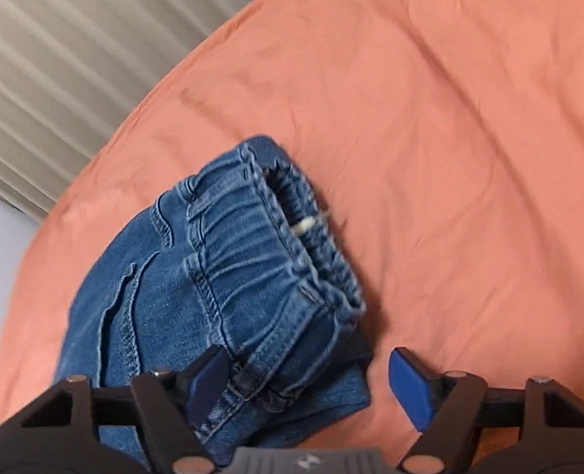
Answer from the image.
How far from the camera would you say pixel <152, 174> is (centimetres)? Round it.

46 centimetres

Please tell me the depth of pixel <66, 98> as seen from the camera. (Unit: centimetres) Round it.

116 centimetres

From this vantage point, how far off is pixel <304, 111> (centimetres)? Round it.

30 centimetres

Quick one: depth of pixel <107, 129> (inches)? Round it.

51 inches

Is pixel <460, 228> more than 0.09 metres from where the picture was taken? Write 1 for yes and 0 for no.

1

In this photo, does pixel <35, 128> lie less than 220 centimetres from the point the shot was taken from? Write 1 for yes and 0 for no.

1

